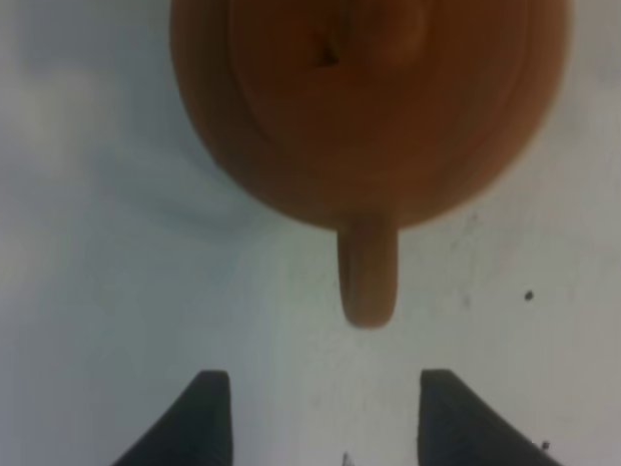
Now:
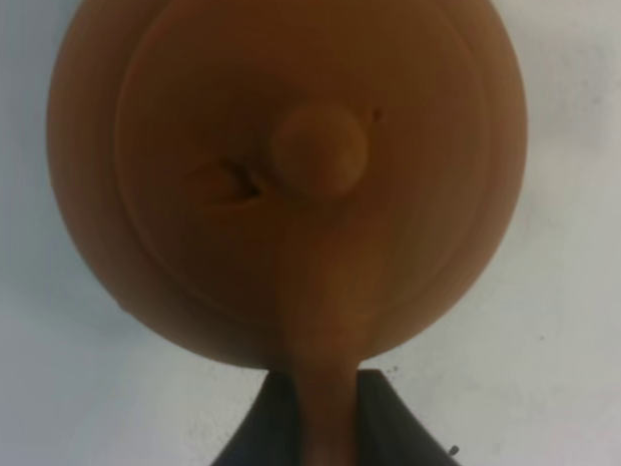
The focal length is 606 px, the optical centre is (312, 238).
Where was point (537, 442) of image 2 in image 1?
[609, 293]
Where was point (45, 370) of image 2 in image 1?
[173, 215]
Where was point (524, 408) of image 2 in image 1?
[597, 259]
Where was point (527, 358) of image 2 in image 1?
[601, 210]
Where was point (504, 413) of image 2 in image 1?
[577, 264]
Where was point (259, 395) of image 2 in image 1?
on the gripper
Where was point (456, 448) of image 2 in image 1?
[531, 293]
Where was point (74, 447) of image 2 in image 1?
[197, 284]
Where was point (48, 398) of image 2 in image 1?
[176, 240]
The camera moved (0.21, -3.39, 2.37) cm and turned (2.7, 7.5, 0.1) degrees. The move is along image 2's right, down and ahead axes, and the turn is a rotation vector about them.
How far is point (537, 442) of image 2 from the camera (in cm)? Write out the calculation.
Same point in image 1: (609, 293)
Lens distortion: small
With the camera's turn undone = (609, 293) rotated by (-2.7, -7.5, -0.1) degrees = (517, 318)
Shift in y = 318 - 442 = -124 px
Pixels from centre = 318 - 238 = 80 px
Depth = (focal length × move down - pixels from centre × move ahead) / shift = (606 × (-3.39) - 80 × 2.37) / (-124) = (-2054.34 - 189.6) / (-124) = -2243.94 / (-124) = 18.1 cm
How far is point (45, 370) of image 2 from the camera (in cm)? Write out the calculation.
Same point in image 1: (173, 215)
Lens distortion: small
With the camera's turn undone = (173, 215) rotated by (-2.7, -7.5, -0.1) degrees = (87, 244)
Shift in y = 244 - 370 = -126 px
Pixels from centre = 244 - 238 = 6 px
Depth = (focal length × move down - pixels from centre × move ahead) / shift = (606 × (-3.39) - 6 × 2.37) / (-126) = (-2054.34 - 14.22) / (-126) = -2068.56 / (-126) = 16.4 cm
